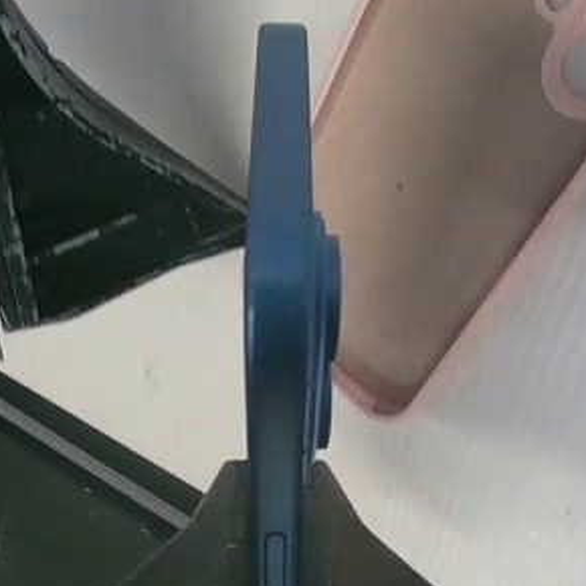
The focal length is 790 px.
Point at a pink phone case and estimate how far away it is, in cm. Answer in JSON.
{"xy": [506, 55], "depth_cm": 19.8}
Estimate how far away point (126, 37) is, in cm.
26.9
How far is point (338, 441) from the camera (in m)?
0.28
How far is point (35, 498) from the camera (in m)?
0.41
